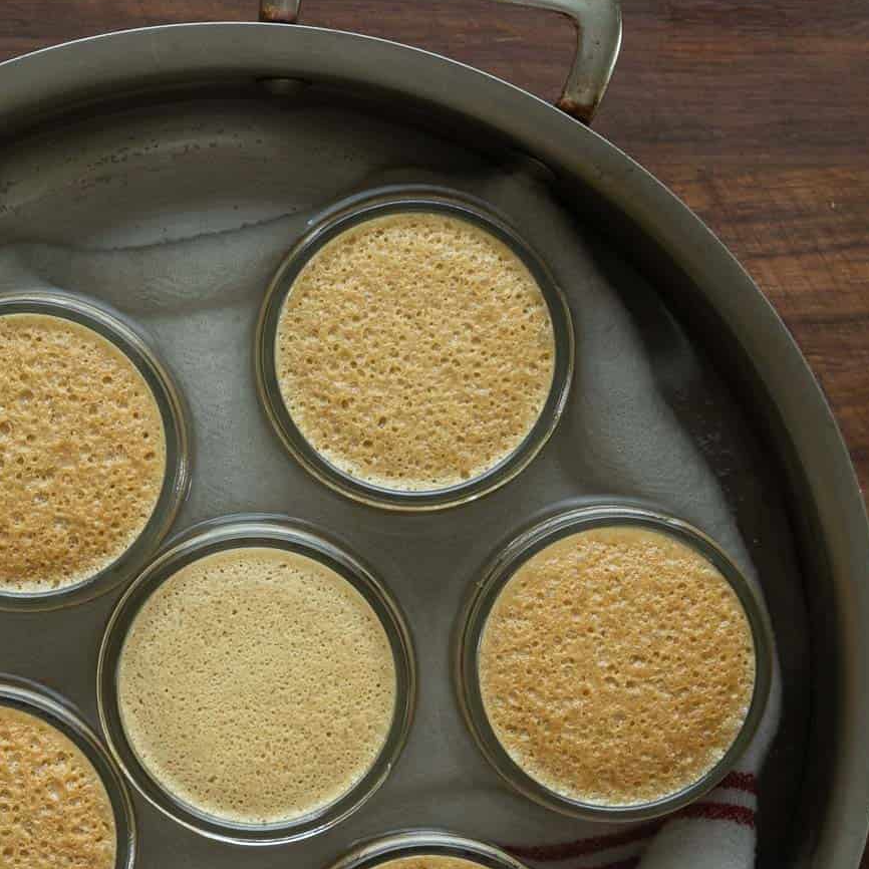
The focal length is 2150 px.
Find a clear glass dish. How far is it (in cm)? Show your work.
Position in the image: (222, 543)
Endpoints: (244, 842), (269, 518)
Span in pixels = √((269 − 244)² + (842 − 518)²) = 325 px
True span ≈ 8.3 cm
Distance from the camera = focal length × true span / span in pixels = 2150 × 8.3 / 325 = 54.9 cm
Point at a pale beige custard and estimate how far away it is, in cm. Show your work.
Position in the image: (618, 665)
Endpoints: (571, 797), (664, 535)
Span in pixels = √((664 − 571)² + (797 − 535)²) = 278 px
True span ≈ 7.0 cm
Distance from the camera = focal length × true span / span in pixels = 2150 × 7.0 / 278 = 54.1 cm
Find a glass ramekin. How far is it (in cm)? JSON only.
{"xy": [168, 422], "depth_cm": 54.1}
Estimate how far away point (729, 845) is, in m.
0.544
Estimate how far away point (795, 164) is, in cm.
56.2
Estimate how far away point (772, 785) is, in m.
0.555
